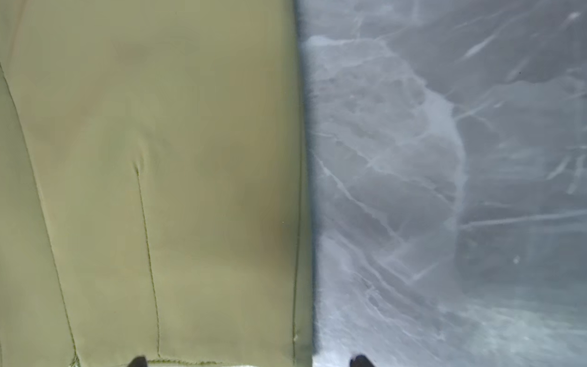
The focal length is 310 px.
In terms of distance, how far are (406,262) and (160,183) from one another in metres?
0.132

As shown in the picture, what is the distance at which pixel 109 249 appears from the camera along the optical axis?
18.2 cm

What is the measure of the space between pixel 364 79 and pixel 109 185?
156 millimetres

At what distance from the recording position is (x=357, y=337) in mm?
144

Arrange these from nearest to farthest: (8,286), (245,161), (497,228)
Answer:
(497,228), (245,161), (8,286)

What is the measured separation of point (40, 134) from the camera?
0.200 meters

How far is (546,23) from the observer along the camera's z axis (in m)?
0.129

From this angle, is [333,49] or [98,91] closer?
[333,49]

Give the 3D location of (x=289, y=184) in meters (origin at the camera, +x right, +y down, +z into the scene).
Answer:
(-0.003, 0.001, 0.153)

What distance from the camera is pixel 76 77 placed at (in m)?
0.191

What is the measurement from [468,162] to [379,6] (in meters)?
0.071

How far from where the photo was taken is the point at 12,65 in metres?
0.209

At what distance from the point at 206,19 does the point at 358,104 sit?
0.301ft

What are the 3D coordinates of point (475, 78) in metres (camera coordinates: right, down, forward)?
(0.069, -0.038, 0.134)

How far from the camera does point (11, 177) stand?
0.209 m

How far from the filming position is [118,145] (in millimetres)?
181

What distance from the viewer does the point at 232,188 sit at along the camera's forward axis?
6.32 inches

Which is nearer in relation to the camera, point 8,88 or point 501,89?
point 501,89

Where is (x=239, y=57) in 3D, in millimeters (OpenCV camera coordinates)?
(-29, -60, 160)

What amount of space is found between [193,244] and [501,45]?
15.8 centimetres

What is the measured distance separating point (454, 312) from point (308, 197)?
0.238ft

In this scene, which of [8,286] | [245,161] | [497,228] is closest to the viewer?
[497,228]

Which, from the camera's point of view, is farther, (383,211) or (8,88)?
(8,88)
